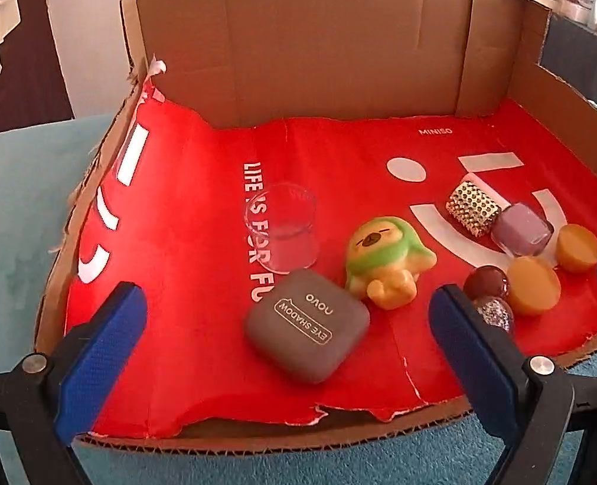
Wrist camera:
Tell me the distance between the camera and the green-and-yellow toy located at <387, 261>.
16.6 centimeters
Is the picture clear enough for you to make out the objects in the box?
Yes, the light is even and the objects are clear enough to make out, though the image is a little soft.
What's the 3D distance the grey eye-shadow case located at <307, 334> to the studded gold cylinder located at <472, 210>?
13.3 centimeters
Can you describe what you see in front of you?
My two gripper fingers, with blue pads, reach over an open cardboard box lined with torn red paper printed with white lettering. Inside are a grey eye shadow case, a clear cup, a small yellow toy with a green hood, and a cluster of small bottles and round objects on the right. The box sits on a blue-green fabric surface.
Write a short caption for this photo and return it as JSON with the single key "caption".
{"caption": "A robot gripper over a red-lined cardboard box holding a small toy and assorted little items"}
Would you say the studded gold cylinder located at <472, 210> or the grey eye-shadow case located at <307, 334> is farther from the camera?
The studded gold cylinder
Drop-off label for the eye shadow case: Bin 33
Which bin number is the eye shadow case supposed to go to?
Bin 33
